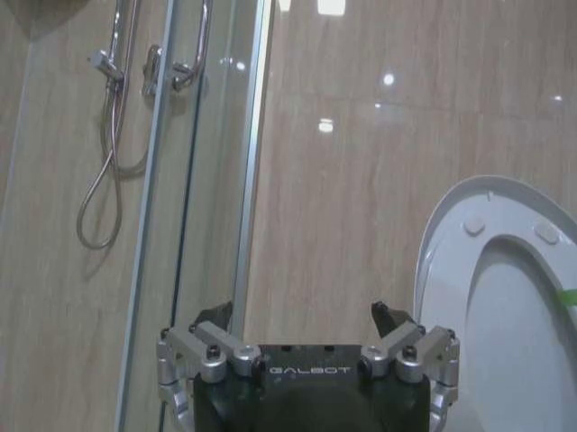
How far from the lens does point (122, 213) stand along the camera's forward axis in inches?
37.25

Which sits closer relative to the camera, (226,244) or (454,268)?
(454,268)

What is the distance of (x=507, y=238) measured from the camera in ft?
1.869

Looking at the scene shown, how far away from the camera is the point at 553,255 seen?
21.12 inches

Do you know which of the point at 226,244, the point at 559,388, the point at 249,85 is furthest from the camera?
the point at 249,85

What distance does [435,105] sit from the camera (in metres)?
0.873

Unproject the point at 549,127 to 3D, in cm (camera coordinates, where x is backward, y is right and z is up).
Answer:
(-82.7, 76.1, 20.3)

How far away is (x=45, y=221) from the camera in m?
0.971

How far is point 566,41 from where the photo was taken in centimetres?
84.6

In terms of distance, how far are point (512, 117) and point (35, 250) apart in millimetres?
1535

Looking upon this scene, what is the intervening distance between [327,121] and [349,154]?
105mm

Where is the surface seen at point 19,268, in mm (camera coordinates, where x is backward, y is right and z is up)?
(-964, -887, -119)

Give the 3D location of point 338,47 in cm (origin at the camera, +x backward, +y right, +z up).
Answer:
(-92.0, 16.1, 41.4)

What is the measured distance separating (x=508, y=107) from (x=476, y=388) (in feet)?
2.163

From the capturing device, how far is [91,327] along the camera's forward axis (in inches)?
36.18

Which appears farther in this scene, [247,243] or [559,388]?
[247,243]

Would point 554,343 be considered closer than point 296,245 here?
Yes

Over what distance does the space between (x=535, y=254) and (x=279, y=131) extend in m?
0.679

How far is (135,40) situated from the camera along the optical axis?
998mm

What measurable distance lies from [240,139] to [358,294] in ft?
1.577

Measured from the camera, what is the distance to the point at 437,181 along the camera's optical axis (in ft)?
2.792

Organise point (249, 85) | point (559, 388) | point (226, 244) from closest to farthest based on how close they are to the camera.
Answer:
point (559, 388) < point (226, 244) < point (249, 85)

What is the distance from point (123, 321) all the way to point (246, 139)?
1.879ft
